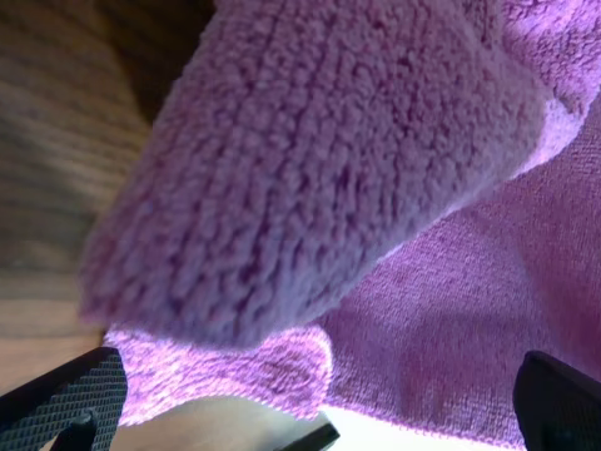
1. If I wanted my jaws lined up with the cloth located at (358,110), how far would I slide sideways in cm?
right: 0.7 cm
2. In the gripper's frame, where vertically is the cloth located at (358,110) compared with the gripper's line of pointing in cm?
up: 6.1 cm
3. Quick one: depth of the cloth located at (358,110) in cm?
6.2 cm
